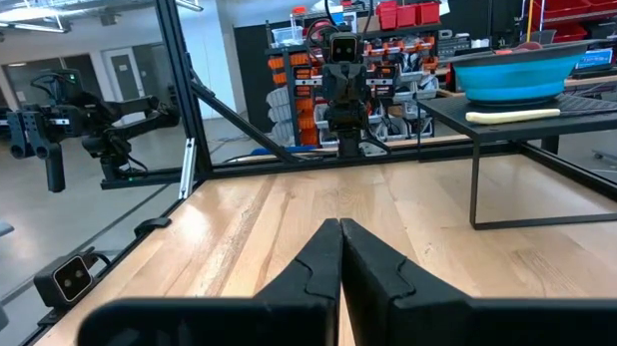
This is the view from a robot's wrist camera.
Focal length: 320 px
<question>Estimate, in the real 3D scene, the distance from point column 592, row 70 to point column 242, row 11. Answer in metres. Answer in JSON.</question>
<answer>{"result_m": 4.21}</answer>
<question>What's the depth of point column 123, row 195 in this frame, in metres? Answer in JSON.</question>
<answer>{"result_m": 3.27}</answer>
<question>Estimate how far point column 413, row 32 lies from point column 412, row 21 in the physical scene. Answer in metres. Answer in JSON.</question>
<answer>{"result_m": 0.07}</answer>
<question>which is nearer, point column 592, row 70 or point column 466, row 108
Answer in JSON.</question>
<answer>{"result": "point column 466, row 108"}</answer>
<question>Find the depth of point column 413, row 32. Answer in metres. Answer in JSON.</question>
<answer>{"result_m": 2.17}</answer>
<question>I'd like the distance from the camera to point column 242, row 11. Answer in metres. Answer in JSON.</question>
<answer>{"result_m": 4.72}</answer>
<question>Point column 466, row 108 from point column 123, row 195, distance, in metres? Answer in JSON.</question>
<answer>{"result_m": 3.51}</answer>
